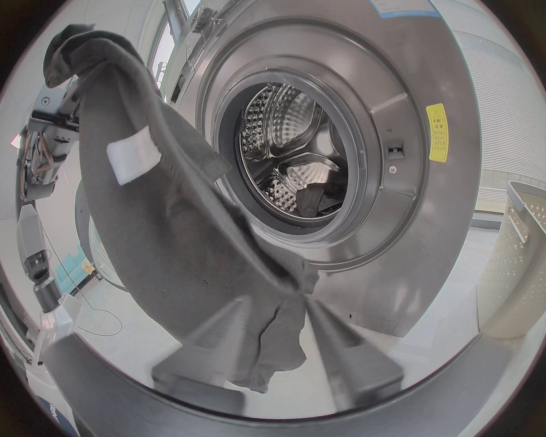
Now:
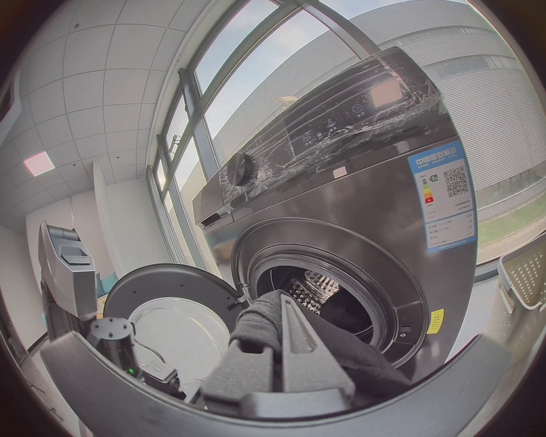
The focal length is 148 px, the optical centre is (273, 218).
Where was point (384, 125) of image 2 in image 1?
out of view
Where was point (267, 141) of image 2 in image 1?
out of view
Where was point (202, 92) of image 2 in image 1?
[189, 14]
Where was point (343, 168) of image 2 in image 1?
out of view
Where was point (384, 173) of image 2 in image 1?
out of view
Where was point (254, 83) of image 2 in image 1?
out of view
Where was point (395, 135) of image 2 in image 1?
out of view
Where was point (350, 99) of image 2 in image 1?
out of view
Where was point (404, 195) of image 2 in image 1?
out of view
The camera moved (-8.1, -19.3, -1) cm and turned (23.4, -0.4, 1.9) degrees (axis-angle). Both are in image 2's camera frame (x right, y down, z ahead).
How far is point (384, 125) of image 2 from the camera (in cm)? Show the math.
Match in image 1: out of view, so can't triangulate
Depth ≈ 10.9 cm
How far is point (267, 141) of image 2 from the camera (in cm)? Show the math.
Match in image 1: out of view, so can't triangulate
Depth ≈ 20.8 cm
